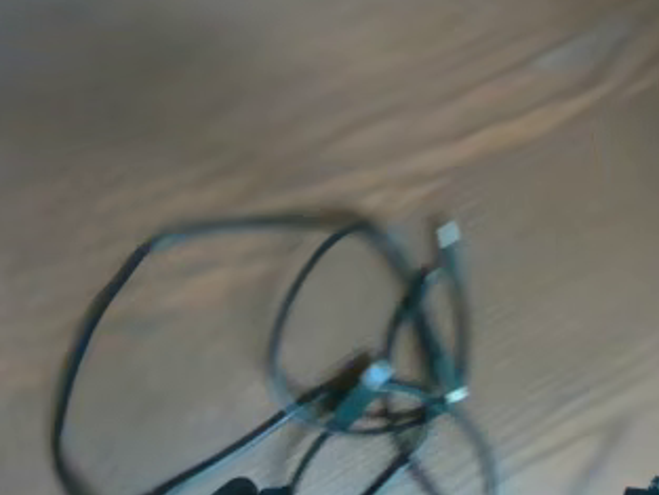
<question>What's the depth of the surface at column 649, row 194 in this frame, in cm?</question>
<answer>43.6 centimeters</answer>
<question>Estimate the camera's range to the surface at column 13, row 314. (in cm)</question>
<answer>36.5 centimeters</answer>
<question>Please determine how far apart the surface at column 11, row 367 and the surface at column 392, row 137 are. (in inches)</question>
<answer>9.2 inches</answer>
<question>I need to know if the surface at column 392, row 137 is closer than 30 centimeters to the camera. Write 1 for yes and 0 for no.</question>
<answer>0</answer>
